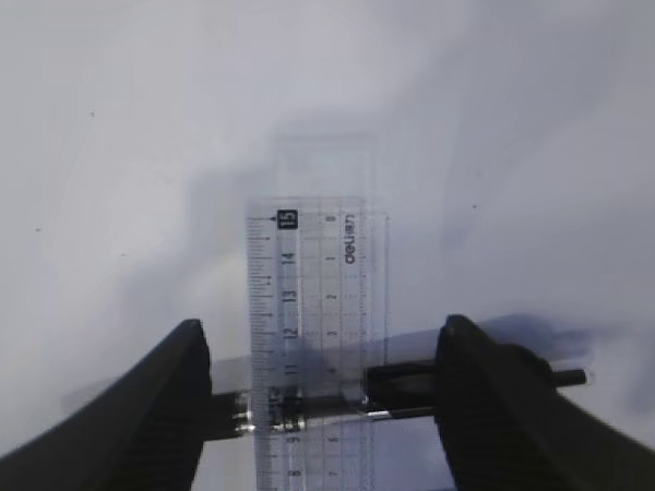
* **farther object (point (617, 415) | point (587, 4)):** point (617, 415)
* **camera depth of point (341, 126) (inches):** 5
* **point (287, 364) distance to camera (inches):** 6
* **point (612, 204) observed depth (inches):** 6
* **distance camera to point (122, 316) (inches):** 6
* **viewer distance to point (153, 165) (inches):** 6
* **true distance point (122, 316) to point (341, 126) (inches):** 3
